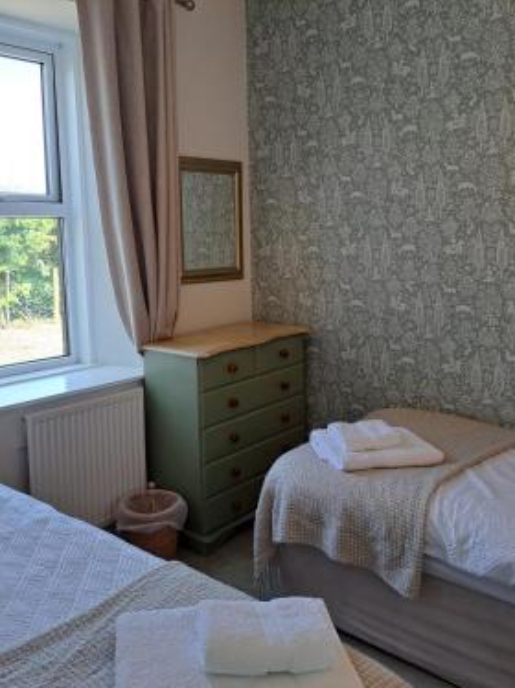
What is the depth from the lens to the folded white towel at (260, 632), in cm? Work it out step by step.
Edge pixels: (201, 644), (337, 637)
Actual size across the view ≈ 24.0 cm
Size in pixels = √((337 - 201)² + (644 - 637)²) = 136 px
Focal length ≈ 670 px
Distance from the camera = focal length · actual size / size in pixels = 670 · 24.0 / 136 = 118.2 cm
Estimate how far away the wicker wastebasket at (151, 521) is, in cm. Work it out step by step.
Edge pixels: (116, 506), (184, 527)
Actual size across the view ≈ 29.6 cm
Size in pixels = √((184 - 116)² + (527 - 506)²) = 71 px
Distance from the camera = focal length · actual size / size in pixels = 670 · 29.6 / 71 = 279.3 cm
